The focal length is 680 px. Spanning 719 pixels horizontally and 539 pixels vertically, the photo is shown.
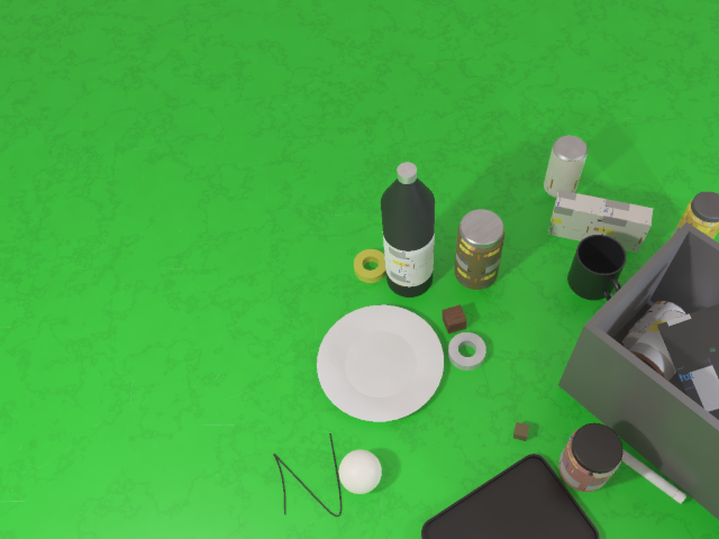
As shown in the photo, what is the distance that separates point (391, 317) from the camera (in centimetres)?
123.6

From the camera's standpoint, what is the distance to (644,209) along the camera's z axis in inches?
48.27

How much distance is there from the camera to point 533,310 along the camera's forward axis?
4.053 feet

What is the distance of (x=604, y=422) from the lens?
110.7 centimetres

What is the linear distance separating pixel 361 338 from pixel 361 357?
3.8cm

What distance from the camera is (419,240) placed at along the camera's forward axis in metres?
1.119

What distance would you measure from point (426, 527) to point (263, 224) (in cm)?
66.4

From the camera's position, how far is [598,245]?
4.038 feet

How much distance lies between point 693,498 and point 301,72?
1199 millimetres

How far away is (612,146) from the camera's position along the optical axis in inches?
56.26

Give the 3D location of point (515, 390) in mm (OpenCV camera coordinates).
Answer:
(266, 206, 1157)

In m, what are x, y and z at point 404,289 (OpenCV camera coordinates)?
(0.083, 0.036, 1.246)

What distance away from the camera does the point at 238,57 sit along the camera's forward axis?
1.661 metres

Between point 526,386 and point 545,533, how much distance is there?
0.240 metres

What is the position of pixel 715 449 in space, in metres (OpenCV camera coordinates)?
(0.484, 0.245, 0.908)

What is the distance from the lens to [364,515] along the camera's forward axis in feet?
3.500
